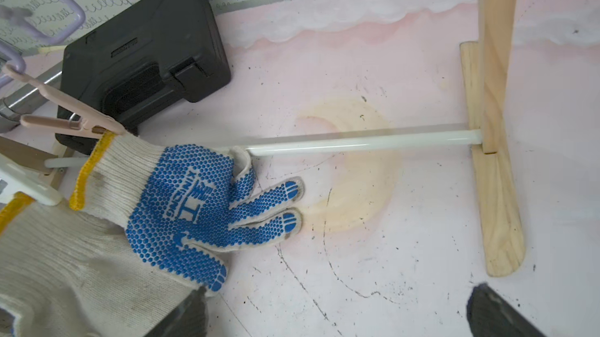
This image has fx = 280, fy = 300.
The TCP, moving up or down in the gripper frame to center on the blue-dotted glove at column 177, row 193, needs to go 0.062 m down.
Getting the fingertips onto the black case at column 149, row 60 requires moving 0.249 m left, 0.020 m up and 0.308 m forward.
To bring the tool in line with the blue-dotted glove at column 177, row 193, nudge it left.
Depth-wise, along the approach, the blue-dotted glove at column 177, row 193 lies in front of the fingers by 0.145 m.
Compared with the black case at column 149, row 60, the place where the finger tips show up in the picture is lower.
